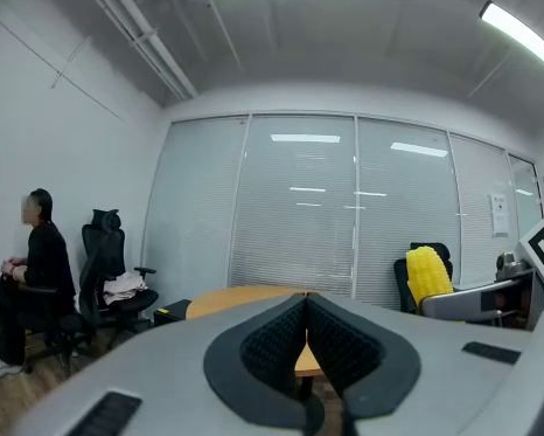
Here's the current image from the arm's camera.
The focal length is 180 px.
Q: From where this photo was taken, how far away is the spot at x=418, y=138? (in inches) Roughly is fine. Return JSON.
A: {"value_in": 50}
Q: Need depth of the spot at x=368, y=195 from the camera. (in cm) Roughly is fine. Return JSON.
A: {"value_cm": 133}
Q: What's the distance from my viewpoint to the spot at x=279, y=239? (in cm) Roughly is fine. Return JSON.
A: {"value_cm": 148}
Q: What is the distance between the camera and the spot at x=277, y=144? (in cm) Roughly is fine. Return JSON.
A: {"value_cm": 160}
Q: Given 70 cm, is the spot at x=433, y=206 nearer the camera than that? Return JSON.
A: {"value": false}
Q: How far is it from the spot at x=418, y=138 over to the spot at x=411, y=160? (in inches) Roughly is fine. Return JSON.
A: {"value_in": 12}
